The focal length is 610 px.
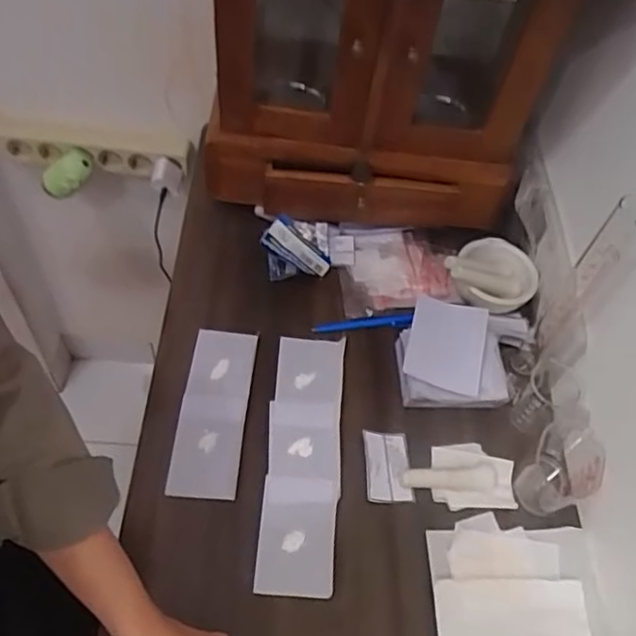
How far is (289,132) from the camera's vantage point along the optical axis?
73.6 cm

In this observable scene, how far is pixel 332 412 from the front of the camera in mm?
664

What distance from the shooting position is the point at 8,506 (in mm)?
408

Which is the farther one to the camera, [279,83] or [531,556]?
[279,83]

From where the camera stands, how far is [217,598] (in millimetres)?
555

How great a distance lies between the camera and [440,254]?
815mm

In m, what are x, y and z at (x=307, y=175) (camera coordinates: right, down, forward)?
(-0.013, -0.174, 0.746)

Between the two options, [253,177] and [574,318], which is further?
[253,177]

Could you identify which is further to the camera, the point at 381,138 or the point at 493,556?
the point at 381,138

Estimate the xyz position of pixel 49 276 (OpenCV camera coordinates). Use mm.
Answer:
(-558, -87, 1275)

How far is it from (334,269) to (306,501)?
11.90 inches

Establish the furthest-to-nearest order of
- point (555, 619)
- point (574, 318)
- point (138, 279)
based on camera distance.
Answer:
point (138, 279) → point (574, 318) → point (555, 619)

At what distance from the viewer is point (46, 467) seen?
0.42m

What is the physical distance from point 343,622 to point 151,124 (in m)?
0.76

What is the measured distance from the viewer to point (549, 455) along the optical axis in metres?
0.65

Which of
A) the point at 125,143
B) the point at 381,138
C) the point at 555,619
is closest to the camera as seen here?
the point at 555,619

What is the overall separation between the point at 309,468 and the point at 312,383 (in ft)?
0.33

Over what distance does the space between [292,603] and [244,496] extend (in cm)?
10.8

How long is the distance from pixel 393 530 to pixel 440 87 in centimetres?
58.6

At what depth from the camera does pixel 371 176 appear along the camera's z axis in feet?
2.44

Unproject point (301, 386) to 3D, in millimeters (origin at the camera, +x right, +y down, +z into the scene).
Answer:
(-18, 76, 684)

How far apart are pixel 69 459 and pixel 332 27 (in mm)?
577

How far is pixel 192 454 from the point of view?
0.62m
